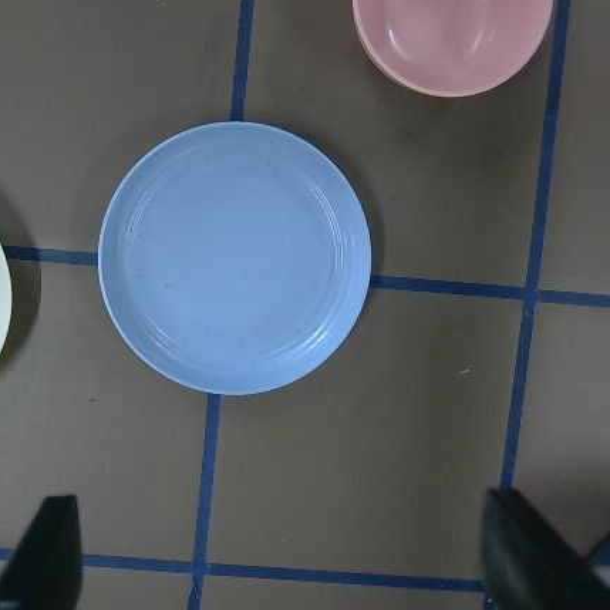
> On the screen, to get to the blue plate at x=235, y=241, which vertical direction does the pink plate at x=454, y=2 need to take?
Down
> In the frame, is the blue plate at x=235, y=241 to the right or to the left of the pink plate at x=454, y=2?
Left
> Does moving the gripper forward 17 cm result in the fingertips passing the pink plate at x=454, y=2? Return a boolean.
False
